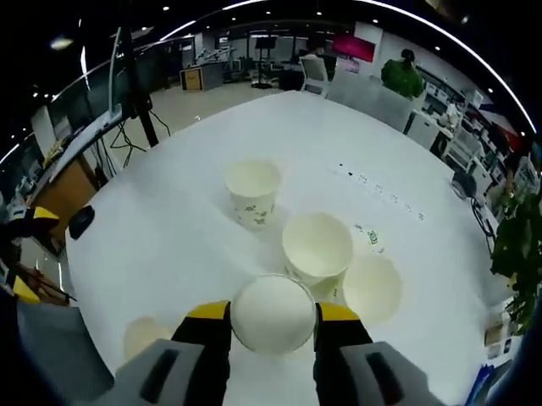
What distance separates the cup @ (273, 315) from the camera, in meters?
0.087
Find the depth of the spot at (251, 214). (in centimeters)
23.4
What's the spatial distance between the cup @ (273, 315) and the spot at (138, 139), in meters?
2.854
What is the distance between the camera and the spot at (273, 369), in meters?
0.152
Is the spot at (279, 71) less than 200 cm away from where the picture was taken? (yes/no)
no
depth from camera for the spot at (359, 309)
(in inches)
5.1
